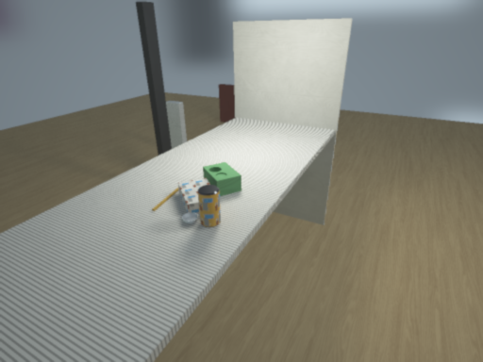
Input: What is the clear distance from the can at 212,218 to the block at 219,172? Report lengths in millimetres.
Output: about 129 mm
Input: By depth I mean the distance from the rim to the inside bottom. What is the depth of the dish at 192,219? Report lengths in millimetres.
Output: about 11 mm
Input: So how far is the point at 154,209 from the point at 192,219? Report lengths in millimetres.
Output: about 150 mm
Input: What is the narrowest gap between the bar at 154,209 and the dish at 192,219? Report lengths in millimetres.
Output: about 118 mm
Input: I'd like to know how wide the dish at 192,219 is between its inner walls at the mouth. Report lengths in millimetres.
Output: about 49 mm
